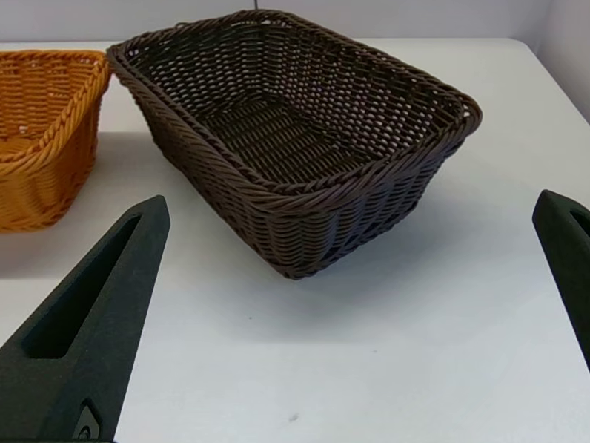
distance from the dark brown basket at (x=294, y=130) to the spot at pixel (x=291, y=278) is roughly 0.186 m
The camera sees the spot at pixel (x=385, y=358) at a depth of 0.281 m.
Between the spot at pixel (x=385, y=358) and the spot at pixel (x=443, y=209), the distance is 0.148 m.
From the lens, the spot at pixel (x=139, y=414) is about 0.264 m away.
Between the dark brown basket at (x=294, y=130) and the spot at pixel (x=291, y=278), the one that lies farther from the camera is the dark brown basket at (x=294, y=130).
The z-distance from the camera to the spot at pixel (x=443, y=209) is 0.379 m.
Comparing the spot at pixel (x=468, y=1) and the spot at pixel (x=57, y=258), the more distant object is the spot at pixel (x=468, y=1).
The estimated depth of the spot at pixel (x=334, y=369) from the camera is 0.278 m.
